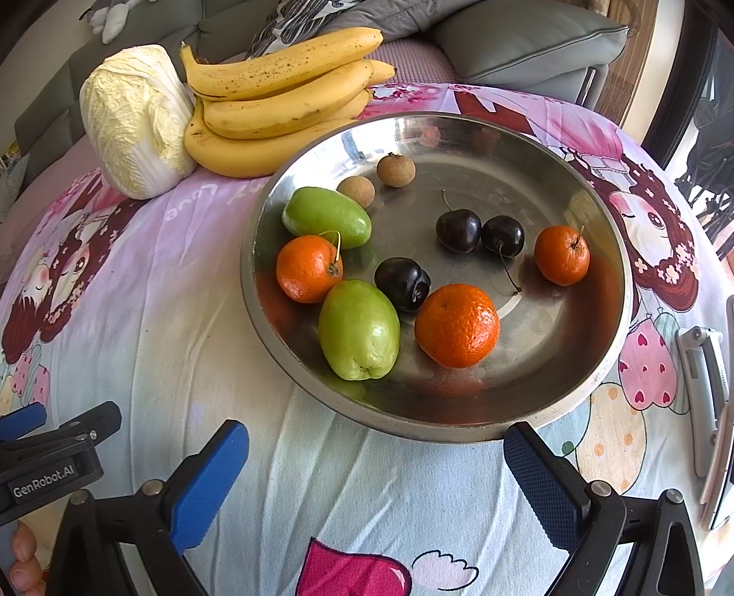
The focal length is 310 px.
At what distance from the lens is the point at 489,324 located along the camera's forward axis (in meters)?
0.128

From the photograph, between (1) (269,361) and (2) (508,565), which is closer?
(2) (508,565)

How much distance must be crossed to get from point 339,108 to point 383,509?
0.305 m

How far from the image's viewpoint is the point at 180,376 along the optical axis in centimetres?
15.9

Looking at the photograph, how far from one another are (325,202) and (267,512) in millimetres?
170

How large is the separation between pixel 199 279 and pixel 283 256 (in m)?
0.084

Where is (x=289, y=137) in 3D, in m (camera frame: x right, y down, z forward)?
(-0.068, -0.144, 0.239)

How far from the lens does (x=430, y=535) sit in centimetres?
10.5

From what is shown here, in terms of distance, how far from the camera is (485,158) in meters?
0.219

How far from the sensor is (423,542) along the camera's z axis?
0.104 m

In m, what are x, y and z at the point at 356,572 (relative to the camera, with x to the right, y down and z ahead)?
(-0.006, 0.123, 0.097)

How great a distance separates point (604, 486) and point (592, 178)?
0.276m

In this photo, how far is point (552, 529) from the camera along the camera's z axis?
0.184ft

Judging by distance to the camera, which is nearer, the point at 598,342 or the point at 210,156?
the point at 598,342

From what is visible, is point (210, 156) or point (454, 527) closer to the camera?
point (454, 527)

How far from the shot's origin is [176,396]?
15.2 centimetres

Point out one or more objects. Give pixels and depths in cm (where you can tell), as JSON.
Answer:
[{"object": "white folding stand", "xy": [704, 375]}, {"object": "napa cabbage", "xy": [136, 121]}, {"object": "steel bowl", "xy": [612, 330], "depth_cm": 12.0}]

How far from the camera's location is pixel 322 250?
159mm
